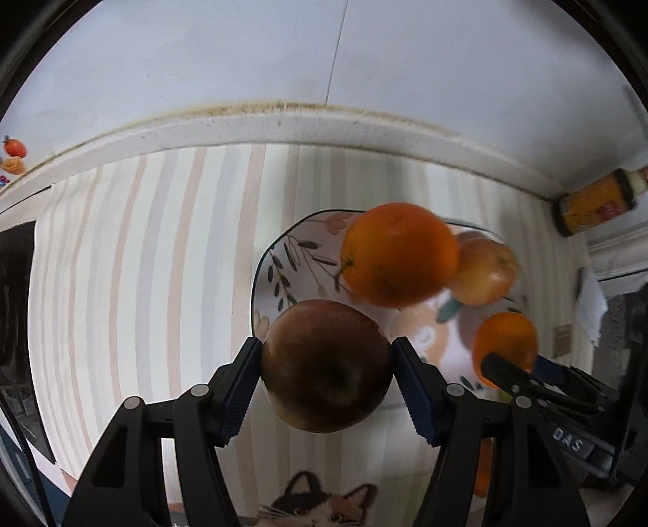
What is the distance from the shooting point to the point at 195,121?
0.176 metres

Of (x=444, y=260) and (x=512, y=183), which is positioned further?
(x=512, y=183)

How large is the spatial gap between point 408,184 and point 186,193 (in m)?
0.223

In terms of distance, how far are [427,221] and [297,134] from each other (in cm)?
15.4

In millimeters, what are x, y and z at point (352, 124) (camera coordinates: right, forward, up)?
(24, 198, 140)

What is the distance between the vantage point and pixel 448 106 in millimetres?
170

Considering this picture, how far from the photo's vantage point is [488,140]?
8.01 inches

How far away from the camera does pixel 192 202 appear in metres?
0.203

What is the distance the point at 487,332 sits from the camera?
155mm

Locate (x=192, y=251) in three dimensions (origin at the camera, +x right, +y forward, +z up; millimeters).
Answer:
(-118, 197, 21)

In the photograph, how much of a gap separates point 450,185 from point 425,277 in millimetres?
167

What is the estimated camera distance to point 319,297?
196mm

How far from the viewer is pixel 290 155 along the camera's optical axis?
223 millimetres

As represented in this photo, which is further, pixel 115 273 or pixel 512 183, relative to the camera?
pixel 512 183

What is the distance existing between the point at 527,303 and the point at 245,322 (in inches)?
12.70

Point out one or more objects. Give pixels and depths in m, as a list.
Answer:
- dark red apple (326,365): 0.087 m
- patterned plate (280,263): 0.184 m

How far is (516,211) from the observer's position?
0.254 m
